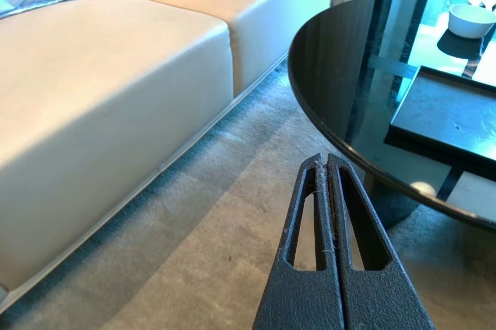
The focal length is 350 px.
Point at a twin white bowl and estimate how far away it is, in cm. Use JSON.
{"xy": [471, 18], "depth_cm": 93.8}
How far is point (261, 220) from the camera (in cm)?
101.5
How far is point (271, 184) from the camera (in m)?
1.116
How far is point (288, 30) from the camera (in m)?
1.316
